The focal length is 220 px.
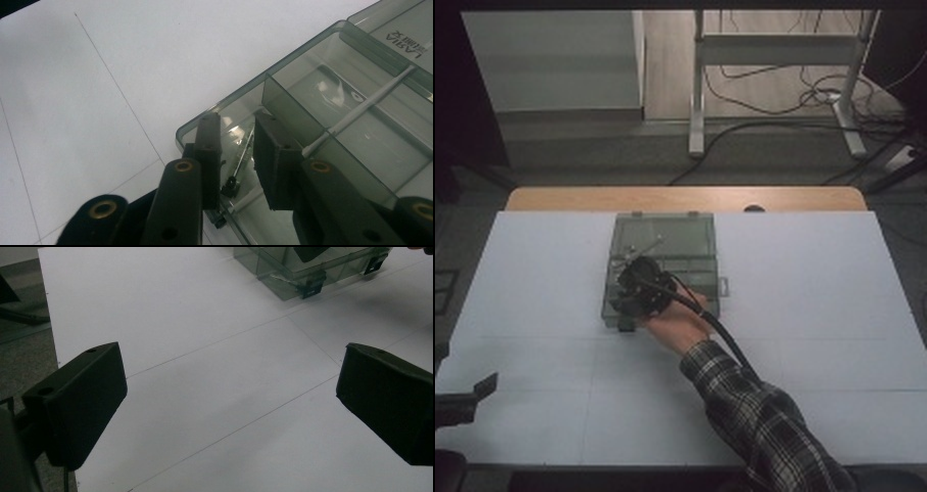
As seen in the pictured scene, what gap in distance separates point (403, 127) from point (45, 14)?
345mm

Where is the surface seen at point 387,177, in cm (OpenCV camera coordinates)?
(10.7, 3.4, 13.6)

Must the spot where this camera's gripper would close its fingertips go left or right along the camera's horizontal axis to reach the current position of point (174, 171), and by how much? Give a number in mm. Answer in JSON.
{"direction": "left", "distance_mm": 22}

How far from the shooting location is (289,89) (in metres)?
0.168

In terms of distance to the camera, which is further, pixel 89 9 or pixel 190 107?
pixel 89 9

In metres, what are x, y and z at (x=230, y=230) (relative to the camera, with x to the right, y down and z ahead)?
(0.009, 0.065, 0.133)

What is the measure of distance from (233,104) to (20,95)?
196 millimetres

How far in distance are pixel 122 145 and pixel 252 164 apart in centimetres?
9.6

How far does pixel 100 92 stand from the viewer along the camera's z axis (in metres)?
0.188

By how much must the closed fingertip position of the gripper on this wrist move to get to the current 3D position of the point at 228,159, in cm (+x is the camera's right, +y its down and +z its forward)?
(0.0, 1.7, 3.9)

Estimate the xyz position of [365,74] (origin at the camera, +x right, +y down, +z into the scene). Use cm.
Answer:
(11.3, -3.6, 16.6)

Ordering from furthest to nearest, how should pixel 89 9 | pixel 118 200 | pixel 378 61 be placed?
pixel 89 9 > pixel 378 61 > pixel 118 200

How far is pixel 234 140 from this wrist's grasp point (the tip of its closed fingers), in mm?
44

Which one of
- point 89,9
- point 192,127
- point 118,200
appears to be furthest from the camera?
point 89,9

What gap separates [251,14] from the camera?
204 mm

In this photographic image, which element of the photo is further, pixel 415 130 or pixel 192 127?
pixel 415 130

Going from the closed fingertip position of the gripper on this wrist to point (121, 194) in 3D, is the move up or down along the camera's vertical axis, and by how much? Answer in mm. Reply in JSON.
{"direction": "down", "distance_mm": 40}

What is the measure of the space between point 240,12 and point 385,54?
126 mm

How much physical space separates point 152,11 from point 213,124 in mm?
180

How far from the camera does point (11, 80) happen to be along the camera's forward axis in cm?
20.5

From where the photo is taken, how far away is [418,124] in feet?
0.479

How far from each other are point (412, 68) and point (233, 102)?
0.099 m

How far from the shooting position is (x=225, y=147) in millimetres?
155

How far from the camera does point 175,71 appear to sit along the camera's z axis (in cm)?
18.8

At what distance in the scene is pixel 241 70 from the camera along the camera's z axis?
7.10 inches

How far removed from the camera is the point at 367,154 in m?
0.143

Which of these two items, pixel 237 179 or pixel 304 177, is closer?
pixel 304 177
